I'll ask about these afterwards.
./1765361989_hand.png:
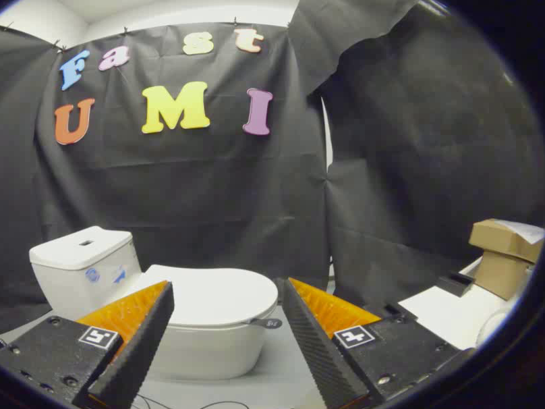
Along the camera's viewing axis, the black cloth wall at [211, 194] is 118.2 centimeters out.
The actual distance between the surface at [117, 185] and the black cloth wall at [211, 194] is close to 58.3 centimeters.
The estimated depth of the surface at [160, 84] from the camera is 97.6 centimeters.
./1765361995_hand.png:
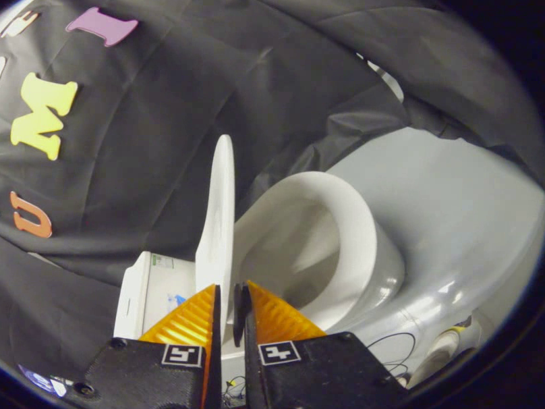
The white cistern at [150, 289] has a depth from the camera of 44.6 centimeters.
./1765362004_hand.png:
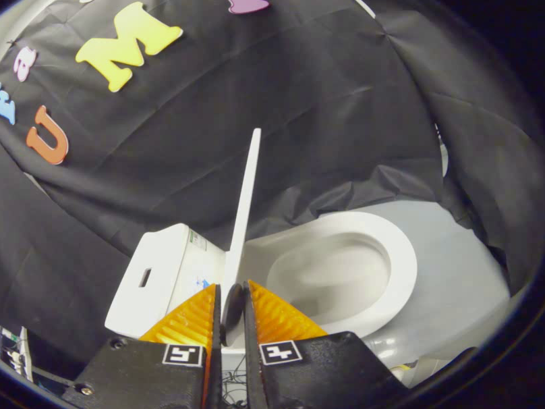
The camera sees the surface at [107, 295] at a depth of 93.8 centimeters.
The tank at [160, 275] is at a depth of 41.9 centimeters.
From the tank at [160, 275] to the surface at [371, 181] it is 109.3 centimeters.
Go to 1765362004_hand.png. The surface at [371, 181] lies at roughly 109.3 centimeters from the camera.
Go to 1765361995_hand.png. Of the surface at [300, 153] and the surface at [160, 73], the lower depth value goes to the surface at [160, 73].
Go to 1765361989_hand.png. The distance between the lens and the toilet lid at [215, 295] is 54.3 centimeters.
